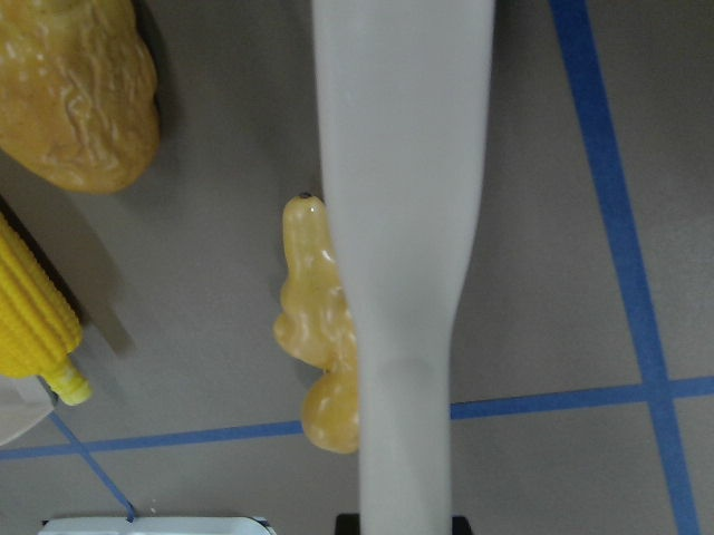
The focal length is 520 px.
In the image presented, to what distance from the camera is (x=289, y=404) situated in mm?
296

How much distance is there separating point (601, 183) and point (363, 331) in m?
0.114

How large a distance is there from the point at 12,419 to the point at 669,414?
0.398 m

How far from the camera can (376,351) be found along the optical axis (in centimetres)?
12.4

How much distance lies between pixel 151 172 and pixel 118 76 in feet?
0.194

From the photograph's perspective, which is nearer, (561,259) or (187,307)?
(561,259)

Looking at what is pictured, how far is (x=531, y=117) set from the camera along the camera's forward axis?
7.13 inches

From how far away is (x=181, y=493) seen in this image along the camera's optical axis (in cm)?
38.2

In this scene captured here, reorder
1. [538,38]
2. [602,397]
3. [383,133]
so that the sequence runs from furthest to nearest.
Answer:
[602,397] > [538,38] > [383,133]

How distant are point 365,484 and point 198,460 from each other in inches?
10.33

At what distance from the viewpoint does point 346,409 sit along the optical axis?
0.248m

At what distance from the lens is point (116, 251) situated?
0.273m

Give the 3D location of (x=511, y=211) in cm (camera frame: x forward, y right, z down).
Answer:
(20.0, 5.9, -2.1)

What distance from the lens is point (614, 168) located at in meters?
0.182

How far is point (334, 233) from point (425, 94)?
0.126 feet

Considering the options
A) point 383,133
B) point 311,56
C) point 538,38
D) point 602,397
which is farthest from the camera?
point 602,397

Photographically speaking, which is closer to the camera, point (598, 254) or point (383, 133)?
point (383, 133)

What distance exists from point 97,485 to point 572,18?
0.452 m

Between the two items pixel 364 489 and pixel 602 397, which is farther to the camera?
pixel 602 397

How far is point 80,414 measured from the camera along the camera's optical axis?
1.201 feet

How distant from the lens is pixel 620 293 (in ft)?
0.671

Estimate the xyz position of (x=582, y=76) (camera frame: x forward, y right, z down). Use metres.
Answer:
(0.170, 0.074, -0.063)

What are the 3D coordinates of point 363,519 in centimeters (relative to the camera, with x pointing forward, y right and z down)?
(13.2, 0.1, 6.5)
